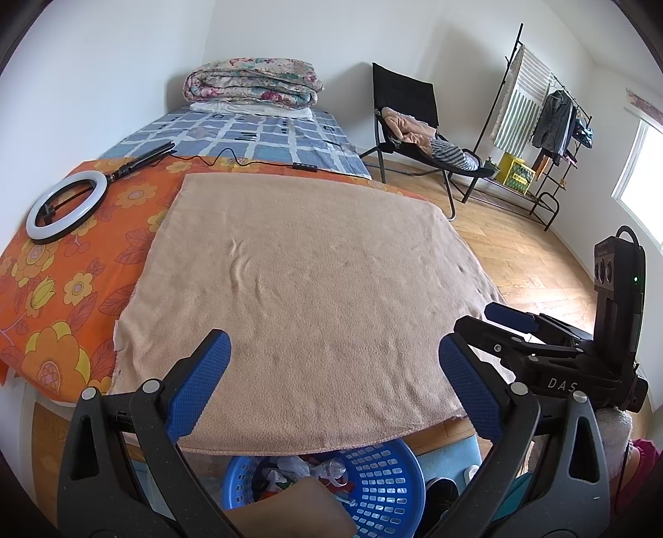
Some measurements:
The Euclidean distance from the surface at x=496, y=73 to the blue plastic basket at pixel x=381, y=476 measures 258.9 cm.
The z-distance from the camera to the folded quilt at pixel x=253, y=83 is 103.0 cm.
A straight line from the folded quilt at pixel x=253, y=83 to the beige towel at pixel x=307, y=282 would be 121.1 cm long.
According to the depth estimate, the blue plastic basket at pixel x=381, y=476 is 29.7 cm from the camera.
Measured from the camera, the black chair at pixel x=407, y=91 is 146.5 cm away.
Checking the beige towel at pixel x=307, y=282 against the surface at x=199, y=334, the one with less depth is the surface at x=199, y=334.
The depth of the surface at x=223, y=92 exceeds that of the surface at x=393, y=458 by 73.2 cm.
